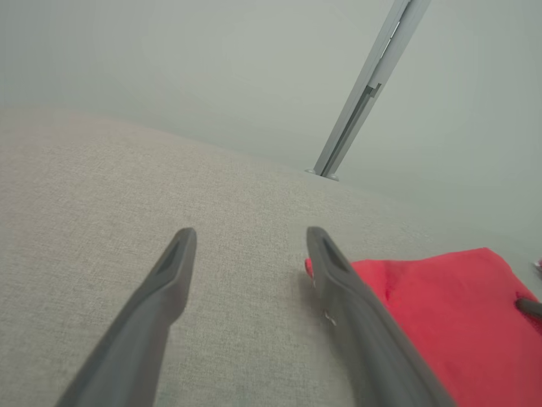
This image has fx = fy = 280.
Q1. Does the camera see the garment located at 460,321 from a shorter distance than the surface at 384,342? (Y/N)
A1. N.

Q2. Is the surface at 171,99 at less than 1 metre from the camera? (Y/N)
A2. Y.

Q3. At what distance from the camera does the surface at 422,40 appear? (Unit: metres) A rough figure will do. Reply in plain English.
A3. The z-distance from the camera to the surface at 422,40 is 0.65 metres.

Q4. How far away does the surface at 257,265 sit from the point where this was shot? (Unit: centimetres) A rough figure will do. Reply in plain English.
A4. The distance between the lens and the surface at 257,265 is 25 centimetres.

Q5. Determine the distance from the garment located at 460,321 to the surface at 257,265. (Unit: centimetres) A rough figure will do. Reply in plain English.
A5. distance from the garment located at 460,321 to the surface at 257,265 is roughly 19 centimetres

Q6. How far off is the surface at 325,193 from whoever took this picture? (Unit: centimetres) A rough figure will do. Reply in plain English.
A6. In this image, the depth of the surface at 325,193 is roughly 42 centimetres.

